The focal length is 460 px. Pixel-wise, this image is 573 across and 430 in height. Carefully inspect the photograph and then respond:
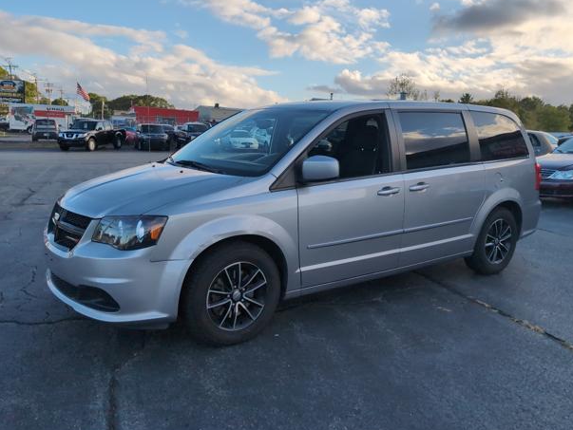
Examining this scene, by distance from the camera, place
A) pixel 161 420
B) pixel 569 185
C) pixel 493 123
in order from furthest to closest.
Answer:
pixel 569 185 → pixel 493 123 → pixel 161 420

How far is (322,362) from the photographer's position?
10.4 feet

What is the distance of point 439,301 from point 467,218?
0.90 metres

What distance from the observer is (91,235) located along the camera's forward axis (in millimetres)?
3004

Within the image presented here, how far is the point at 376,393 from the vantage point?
284 centimetres

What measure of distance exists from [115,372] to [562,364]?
121 inches

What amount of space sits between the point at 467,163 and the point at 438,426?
2.85 metres

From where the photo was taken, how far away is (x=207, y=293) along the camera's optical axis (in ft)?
10.3

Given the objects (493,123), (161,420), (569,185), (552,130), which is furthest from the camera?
(552,130)

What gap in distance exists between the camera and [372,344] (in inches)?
136

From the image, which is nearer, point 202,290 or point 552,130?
point 202,290

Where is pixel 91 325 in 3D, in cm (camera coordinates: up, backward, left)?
(-86, -359, 152)

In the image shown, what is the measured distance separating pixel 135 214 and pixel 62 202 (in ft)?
2.78

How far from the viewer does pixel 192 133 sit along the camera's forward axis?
30.3 metres

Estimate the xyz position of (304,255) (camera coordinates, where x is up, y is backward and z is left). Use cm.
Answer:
(-31, -352, -14)

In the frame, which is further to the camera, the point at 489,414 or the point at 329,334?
the point at 329,334

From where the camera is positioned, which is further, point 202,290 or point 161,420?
point 202,290

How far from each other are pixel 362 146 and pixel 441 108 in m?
1.08

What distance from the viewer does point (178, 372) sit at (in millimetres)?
2996

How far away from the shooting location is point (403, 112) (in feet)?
13.7

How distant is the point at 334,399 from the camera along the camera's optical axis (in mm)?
2761

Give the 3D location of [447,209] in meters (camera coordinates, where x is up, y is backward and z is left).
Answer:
(0.05, -4.39, -1.53)

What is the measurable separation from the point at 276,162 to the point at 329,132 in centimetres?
56
